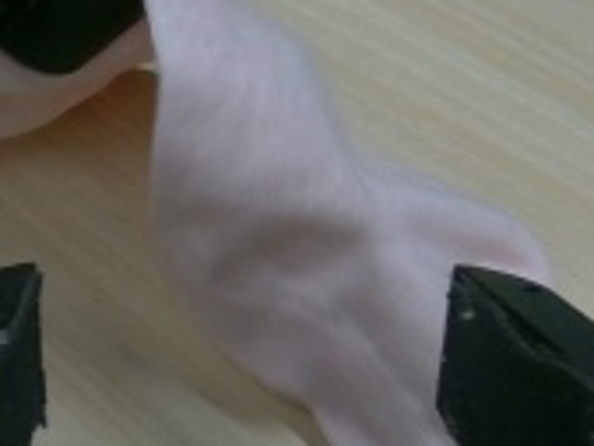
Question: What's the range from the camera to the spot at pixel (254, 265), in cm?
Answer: ~12.9cm

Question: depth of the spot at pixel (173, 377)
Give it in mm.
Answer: ~153mm

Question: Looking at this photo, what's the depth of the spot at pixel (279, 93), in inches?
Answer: ~4.7in

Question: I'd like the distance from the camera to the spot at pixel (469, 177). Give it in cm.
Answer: ~18.8cm

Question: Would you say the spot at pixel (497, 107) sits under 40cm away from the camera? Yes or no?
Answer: yes

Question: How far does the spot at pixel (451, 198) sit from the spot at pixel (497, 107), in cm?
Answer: ~3.7cm

